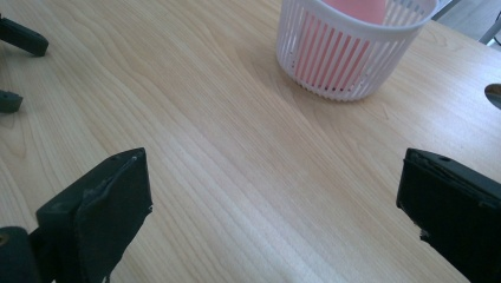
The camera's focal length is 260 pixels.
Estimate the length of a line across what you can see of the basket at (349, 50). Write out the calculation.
True span ~ 12.0 cm
Edges: (277, 50), (405, 50)
Span in the image = 405 - 277 = 128 px
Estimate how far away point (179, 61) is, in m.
0.293
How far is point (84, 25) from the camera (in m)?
0.327
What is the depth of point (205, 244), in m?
0.184
